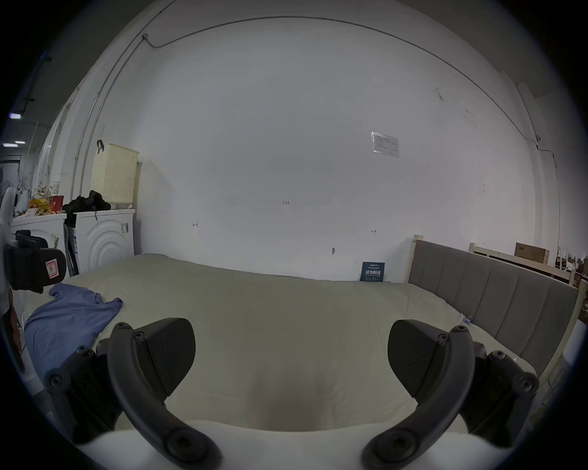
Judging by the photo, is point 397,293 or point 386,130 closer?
point 397,293

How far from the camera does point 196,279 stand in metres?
0.828

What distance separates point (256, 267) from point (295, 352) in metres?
0.772

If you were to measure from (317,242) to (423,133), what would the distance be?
1.272 m

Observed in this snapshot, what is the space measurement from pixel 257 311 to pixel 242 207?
0.708 metres

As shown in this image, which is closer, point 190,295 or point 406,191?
point 190,295

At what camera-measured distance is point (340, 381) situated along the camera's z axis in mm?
318

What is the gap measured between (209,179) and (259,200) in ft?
1.337

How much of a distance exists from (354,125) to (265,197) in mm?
815

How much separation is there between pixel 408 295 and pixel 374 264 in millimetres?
359

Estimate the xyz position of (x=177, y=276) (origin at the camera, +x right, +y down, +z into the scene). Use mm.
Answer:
(-652, 227, 814)

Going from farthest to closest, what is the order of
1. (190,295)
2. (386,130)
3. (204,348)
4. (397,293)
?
(386,130) → (397,293) → (190,295) → (204,348)

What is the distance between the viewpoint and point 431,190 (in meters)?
1.053

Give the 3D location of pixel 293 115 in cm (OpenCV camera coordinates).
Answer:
(-0.4, -83.4, 102.9)

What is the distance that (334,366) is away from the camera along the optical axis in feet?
1.223

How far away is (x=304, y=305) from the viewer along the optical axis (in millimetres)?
714

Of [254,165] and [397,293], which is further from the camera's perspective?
[254,165]

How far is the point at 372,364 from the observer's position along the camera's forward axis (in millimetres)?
365

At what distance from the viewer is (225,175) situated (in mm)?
1085

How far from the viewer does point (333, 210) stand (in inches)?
43.02

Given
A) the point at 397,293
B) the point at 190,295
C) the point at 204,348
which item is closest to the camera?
the point at 204,348

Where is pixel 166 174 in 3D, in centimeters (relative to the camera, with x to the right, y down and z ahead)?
(-101.4, -48.6, 109.1)

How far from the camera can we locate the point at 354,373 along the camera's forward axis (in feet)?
1.117
